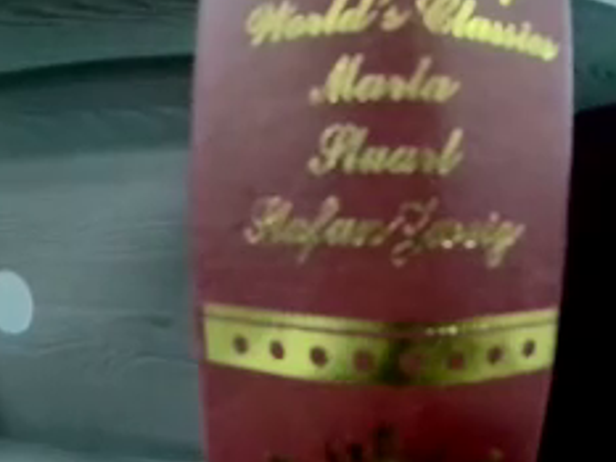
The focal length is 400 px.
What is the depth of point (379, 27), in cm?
4.5
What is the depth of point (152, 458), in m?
0.261
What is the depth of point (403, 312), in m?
0.050
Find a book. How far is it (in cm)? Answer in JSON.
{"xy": [382, 99], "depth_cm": 4.6}
